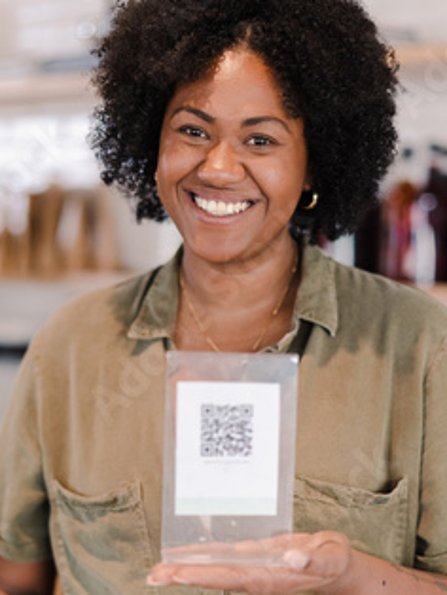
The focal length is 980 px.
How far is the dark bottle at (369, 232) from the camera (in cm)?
280.1
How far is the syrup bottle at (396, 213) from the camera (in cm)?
275.4
